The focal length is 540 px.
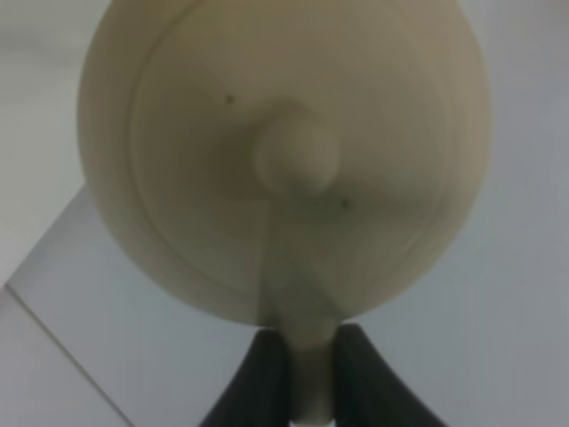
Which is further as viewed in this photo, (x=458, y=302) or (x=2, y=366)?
(x=2, y=366)

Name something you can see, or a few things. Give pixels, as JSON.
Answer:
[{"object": "brown teapot", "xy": [284, 160]}]

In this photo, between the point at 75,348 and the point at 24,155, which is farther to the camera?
the point at 75,348

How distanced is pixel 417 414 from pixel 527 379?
273 mm

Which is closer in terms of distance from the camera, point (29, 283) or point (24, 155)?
point (24, 155)

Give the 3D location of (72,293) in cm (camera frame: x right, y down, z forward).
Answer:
(-15.6, 5.7, 39.8)

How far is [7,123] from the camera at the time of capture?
0.218 m

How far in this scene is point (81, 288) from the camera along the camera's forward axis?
39.7cm

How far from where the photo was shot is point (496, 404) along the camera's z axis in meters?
0.337

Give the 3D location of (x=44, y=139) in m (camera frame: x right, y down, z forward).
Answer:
(-0.109, -0.034, 0.247)

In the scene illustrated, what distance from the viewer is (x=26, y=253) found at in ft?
1.113

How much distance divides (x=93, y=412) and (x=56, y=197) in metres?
0.157

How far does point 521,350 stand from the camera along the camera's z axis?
0.314 m

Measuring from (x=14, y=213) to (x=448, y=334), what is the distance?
0.260 metres

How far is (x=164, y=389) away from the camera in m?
0.364

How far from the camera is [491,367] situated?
329mm

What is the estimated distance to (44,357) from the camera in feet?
1.301

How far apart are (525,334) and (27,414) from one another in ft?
1.123
